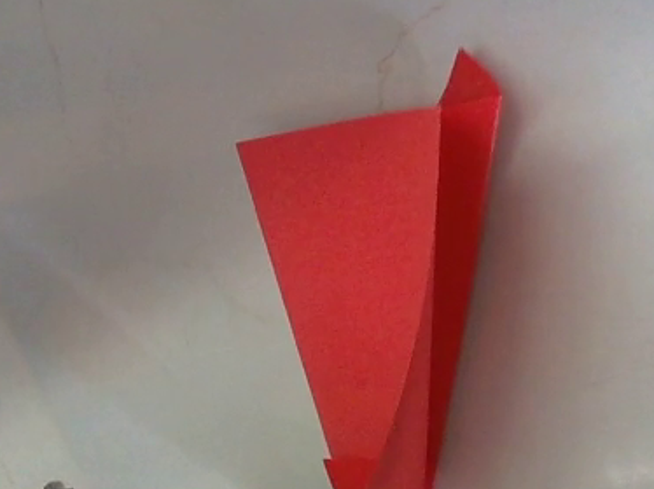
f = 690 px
[request] The paper @ (378,289) vs the spot at (618,166), which is nearer the lens?
A) the spot at (618,166)
B) the paper @ (378,289)
[reply] A
[request] The spot at (581,442) vs the spot at (357,456), which is nearer the lens?
A) the spot at (357,456)
B) the spot at (581,442)
[reply] B
[request] The spot at (91,34) vs the spot at (619,137), which is nearer the lens?
A) the spot at (91,34)
B) the spot at (619,137)
[reply] B
